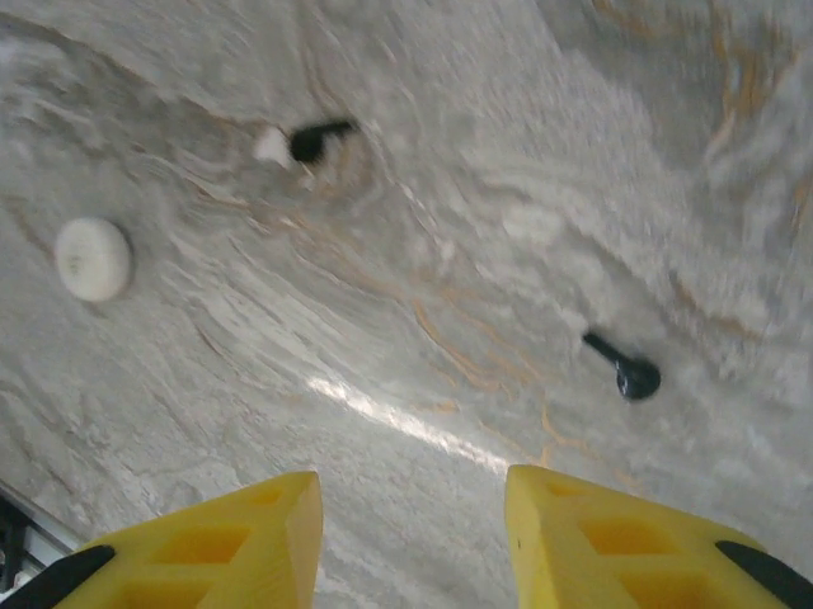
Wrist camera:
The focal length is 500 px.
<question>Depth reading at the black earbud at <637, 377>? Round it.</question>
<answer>7 in</answer>
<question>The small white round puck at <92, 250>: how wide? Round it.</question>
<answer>2 in</answer>
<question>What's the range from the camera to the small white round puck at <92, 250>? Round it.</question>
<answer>11 in</answer>
